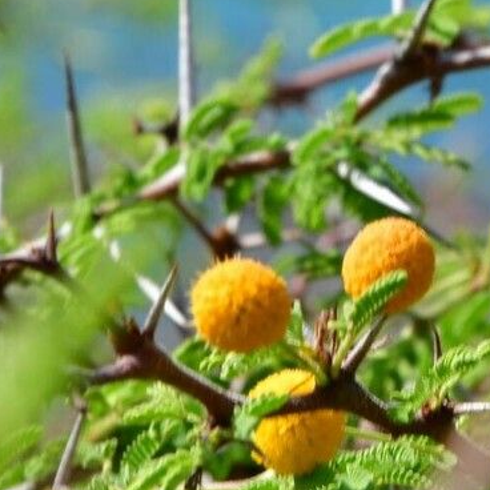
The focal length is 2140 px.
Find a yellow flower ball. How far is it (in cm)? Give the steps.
Location: (296, 428)
Endpoints: (284, 370), (305, 473)
Size in the image = √((305 − 284)² + (473 − 370)²) = 105 px
Real size ≈ 1.1 cm
Distance = focal length × real size ÷ size in the image = 2140 × 1.1 ÷ 105 = 22.4 cm
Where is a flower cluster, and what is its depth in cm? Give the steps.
Location: (265, 318)
Endpoints: (254, 454), (393, 217)
Size in the image = √((393 − 254)² + (454 − 217)²) = 275 px
Real size ≈ 2.8 cm
Distance = focal length × real size ÷ size in the image = 2140 × 2.8 ÷ 275 = 21.8 cm
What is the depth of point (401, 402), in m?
0.225
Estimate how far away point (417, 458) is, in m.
0.217
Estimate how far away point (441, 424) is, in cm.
22.2
